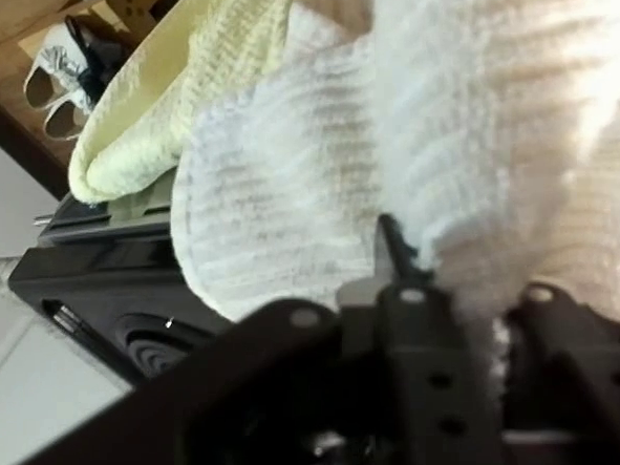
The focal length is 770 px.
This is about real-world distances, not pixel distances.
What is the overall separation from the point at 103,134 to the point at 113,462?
561 millimetres

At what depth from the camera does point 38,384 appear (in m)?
2.28

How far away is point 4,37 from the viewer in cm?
220.5

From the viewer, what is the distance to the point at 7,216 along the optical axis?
8.373 ft

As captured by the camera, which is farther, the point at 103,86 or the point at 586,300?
the point at 103,86

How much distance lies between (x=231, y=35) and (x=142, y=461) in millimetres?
440

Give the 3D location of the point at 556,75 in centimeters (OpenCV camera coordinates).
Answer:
(4.1, -2.6, 12.7)

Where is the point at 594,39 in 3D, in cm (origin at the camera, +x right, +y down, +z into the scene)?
(4.7, -3.2, 12.7)

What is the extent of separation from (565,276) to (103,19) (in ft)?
3.57

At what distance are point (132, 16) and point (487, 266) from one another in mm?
1093

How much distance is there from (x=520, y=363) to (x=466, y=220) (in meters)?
0.03

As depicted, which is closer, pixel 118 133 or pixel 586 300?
pixel 586 300

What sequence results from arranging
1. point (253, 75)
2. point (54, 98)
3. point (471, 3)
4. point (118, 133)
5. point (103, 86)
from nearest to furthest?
point (471, 3) → point (253, 75) → point (118, 133) → point (103, 86) → point (54, 98)

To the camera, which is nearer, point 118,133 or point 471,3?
point 471,3

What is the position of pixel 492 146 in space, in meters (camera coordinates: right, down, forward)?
(0.031, -0.015, 0.130)

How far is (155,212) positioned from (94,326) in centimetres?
17.0

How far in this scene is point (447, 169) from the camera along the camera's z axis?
13.4cm

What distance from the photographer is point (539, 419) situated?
11.6 cm

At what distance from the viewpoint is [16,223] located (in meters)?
2.57

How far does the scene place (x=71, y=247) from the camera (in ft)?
2.17

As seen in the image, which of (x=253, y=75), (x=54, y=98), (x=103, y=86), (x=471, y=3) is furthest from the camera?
(x=54, y=98)

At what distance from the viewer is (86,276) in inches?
24.23

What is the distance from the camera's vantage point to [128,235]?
60.7 cm
